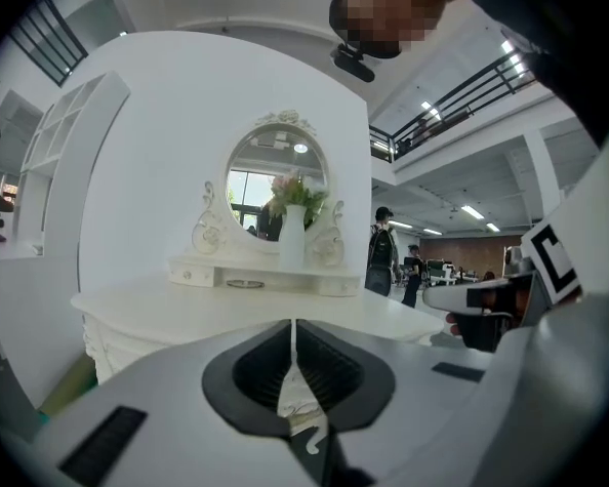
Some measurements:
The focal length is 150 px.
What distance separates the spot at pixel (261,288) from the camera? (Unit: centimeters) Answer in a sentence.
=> The spot at pixel (261,288) appears at a camera distance of 55.3cm.
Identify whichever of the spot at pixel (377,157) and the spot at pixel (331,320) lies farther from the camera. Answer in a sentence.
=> From the camera's viewpoint, the farther of the spot at pixel (377,157) and the spot at pixel (331,320) is the spot at pixel (377,157).
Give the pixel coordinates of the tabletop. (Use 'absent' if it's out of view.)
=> (205,310)
